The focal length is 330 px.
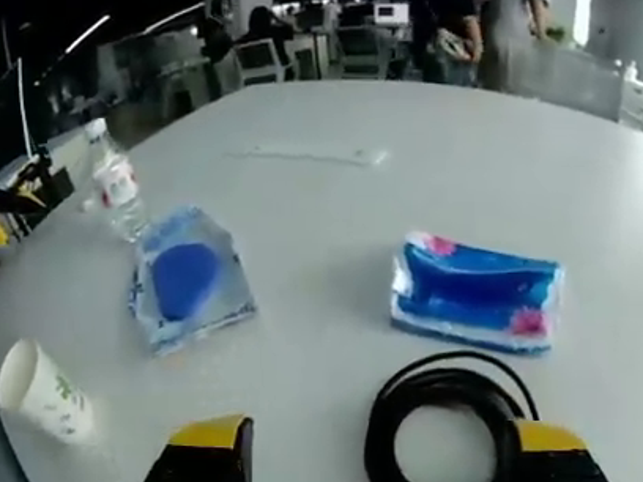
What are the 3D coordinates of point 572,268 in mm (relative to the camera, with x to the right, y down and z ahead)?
(249, 22, 264)

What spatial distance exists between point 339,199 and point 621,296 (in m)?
0.341

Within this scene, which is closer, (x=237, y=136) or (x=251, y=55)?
(x=237, y=136)

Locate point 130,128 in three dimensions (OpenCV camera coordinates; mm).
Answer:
(-2800, -1666, 4053)

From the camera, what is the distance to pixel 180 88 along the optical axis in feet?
13.054

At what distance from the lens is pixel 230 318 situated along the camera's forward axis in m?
0.274

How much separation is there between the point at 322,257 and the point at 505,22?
2041mm

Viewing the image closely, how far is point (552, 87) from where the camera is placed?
54.93 inches

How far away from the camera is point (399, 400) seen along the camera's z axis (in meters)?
0.193

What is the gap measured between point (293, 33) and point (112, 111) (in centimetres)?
282.1

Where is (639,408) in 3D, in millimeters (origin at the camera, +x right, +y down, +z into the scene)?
(235, 122, 139)

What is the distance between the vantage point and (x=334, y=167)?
1.583ft

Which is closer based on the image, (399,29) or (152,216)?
(152,216)

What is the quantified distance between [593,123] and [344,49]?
2.384 m

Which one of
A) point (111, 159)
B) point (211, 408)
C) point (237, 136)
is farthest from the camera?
point (237, 136)

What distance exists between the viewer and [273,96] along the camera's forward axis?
0.952 metres

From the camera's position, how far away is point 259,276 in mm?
322

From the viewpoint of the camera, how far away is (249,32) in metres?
2.849

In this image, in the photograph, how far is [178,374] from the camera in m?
0.244

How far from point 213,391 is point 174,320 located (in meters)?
0.089

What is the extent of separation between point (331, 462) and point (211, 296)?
0.608ft

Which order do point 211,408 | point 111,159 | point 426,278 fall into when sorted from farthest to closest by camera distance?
point 111,159 → point 426,278 → point 211,408

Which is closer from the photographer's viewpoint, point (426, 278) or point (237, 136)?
point (426, 278)
